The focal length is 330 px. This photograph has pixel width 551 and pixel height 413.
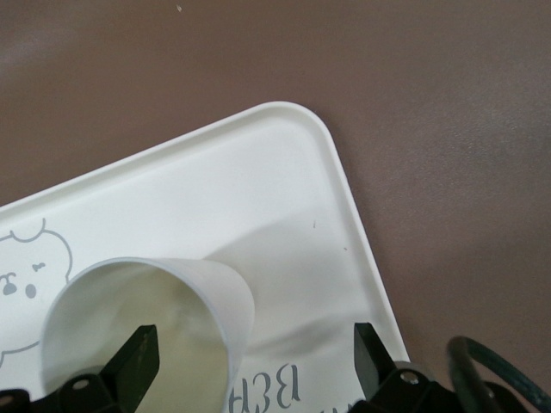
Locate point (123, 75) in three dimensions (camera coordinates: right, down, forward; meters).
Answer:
(-0.104, -0.090, 0.223)

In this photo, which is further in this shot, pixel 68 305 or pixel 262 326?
pixel 262 326

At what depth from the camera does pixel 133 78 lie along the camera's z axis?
222 mm

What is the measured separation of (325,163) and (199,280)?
100mm

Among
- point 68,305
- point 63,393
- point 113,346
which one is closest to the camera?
point 63,393

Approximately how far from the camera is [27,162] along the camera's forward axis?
9.11 inches

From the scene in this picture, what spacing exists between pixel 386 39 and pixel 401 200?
97 mm

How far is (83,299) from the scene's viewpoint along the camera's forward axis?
140 mm

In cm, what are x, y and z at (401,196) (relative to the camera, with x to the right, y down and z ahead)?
(7.2, -0.7, 19.2)

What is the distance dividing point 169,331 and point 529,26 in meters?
0.269

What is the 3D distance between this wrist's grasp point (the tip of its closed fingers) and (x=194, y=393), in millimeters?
45

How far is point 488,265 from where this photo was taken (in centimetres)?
18.3

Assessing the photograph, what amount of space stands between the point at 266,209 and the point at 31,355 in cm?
18.8

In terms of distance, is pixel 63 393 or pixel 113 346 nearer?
pixel 63 393

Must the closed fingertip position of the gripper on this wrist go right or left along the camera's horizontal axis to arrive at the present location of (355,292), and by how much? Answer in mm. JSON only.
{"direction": "right", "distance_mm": 56}

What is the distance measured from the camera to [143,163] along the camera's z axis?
0.687 ft

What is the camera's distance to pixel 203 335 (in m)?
0.200

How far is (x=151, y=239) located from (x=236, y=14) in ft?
0.507

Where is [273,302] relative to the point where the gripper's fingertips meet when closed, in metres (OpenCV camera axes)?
(0.008, -0.004, 0.034)

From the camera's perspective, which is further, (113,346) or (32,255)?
(32,255)

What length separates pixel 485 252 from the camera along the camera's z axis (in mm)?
183

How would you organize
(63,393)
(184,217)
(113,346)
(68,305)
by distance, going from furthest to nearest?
(184,217), (113,346), (68,305), (63,393)

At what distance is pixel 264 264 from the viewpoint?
19.9 centimetres

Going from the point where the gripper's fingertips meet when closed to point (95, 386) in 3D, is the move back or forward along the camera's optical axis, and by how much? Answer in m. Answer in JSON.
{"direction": "back", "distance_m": 0.061}

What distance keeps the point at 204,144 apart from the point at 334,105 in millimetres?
83

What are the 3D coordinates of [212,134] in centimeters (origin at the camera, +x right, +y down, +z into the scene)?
(-4.0, -4.5, 20.2)

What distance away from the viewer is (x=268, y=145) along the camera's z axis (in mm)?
202
